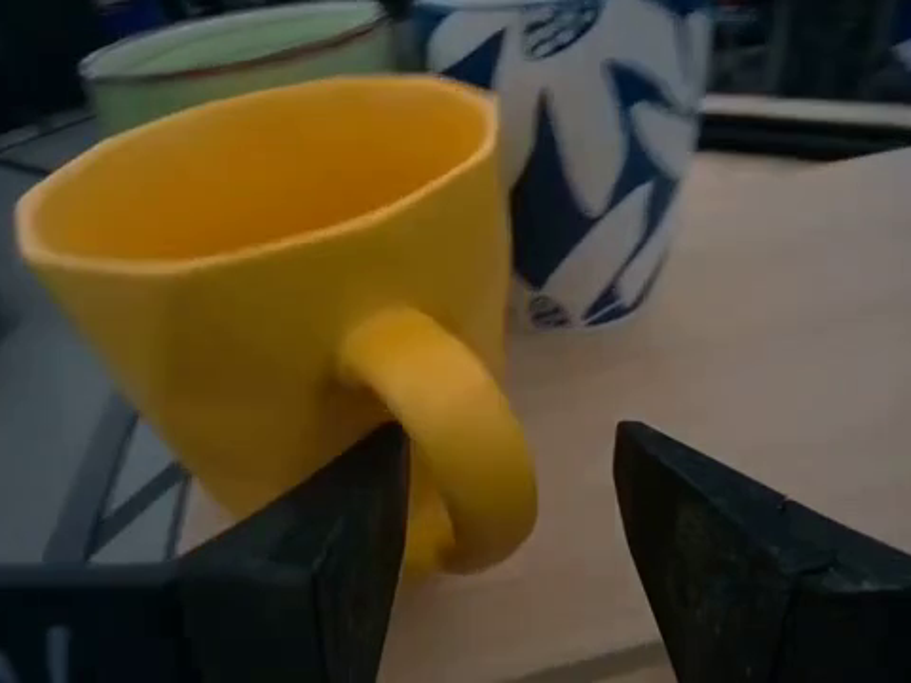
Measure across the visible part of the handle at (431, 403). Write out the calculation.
Physical size ≈ 4.1 cm
Opposite edges: (388, 310), (504, 557)
Size in the image = √((504 - 388)² + (557 - 310)²) = 273 px
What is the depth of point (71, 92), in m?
3.70
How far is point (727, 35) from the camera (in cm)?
299.5
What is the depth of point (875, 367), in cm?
18.7
